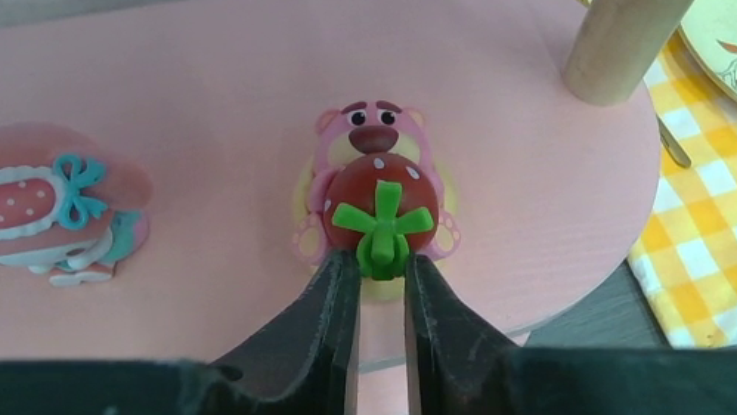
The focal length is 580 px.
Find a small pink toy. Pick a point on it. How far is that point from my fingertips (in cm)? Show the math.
Where the fingertips would meet: pixel (381, 268), depth ≈ 14.9 cm
Small pink toy: pixel (33, 197), depth ≈ 14.2 cm
Ahead = object depth − fingertip depth = 14.2 − 14.9 = -0.7 cm
Right of the fingertips ≈ -8.6 cm
Down from the fingertips ≈ -1.8 cm
Straight-line distance = √(ahead² + right² + down²) = √((-0.7)² + (-8.6)² + (-1.8)²) = 8.8 cm
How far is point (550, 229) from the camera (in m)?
0.201
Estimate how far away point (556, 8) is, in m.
0.250
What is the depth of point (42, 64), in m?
0.226
